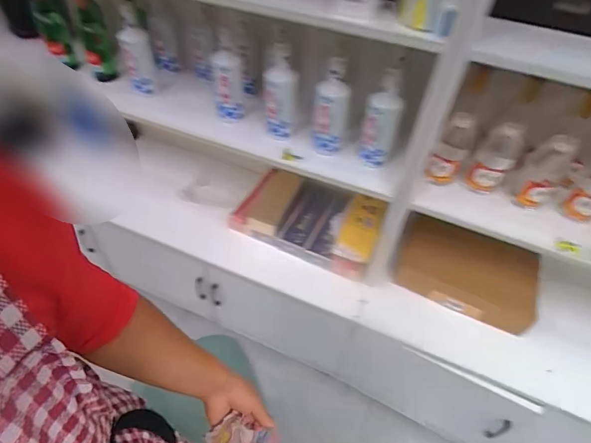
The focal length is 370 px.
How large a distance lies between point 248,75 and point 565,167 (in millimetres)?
847

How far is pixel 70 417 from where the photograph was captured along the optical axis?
237 millimetres

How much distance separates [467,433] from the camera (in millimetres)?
1113

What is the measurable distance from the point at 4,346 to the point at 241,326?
3.930 feet

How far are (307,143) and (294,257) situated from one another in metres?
0.370

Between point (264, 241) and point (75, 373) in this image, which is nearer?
point (75, 373)

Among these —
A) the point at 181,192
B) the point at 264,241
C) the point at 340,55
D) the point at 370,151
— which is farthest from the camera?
the point at 181,192

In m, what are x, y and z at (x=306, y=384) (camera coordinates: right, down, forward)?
(0.040, 0.609, 1.398)

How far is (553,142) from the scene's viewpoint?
72.9 cm

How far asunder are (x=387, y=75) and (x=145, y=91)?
74.8 centimetres

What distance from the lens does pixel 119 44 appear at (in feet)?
3.389

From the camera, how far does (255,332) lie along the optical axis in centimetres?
134.0

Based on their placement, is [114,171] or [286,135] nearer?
[286,135]

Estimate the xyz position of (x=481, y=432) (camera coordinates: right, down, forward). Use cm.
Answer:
(52.9, 60.1, 106.6)

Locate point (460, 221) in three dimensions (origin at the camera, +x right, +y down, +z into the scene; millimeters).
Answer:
(360, -1, 820)

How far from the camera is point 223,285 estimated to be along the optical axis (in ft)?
3.930

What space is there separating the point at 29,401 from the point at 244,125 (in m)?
0.904

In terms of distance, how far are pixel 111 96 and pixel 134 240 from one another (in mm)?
472

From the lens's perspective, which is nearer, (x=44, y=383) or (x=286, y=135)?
(x=44, y=383)

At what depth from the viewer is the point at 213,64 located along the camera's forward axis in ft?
3.643

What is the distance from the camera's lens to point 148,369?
0.474 metres

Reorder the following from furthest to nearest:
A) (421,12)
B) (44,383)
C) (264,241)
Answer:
(264,241) > (421,12) > (44,383)

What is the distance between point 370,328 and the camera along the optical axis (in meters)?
1.020
